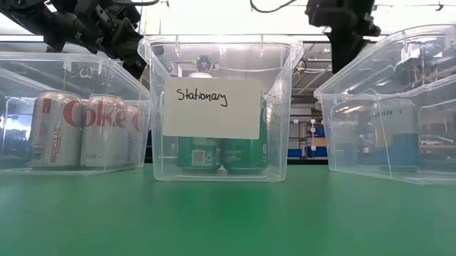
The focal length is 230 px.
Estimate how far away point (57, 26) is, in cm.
41.2
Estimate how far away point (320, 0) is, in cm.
42.0
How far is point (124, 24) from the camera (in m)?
0.39
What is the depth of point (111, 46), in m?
0.43
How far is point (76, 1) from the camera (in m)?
0.42
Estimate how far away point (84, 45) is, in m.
0.42
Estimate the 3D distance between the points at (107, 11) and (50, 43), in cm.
12.2
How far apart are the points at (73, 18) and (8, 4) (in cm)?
9.7
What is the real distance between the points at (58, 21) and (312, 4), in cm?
45.5
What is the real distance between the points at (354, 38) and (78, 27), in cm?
47.5
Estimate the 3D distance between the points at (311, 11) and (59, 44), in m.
0.47
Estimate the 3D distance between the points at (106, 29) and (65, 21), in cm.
8.8
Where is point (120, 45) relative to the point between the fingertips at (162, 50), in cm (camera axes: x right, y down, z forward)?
-6.4, -0.2, -2.0
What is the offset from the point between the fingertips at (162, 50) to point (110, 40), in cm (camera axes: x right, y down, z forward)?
-8.5, -1.3, -1.2
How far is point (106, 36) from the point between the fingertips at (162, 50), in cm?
9.1
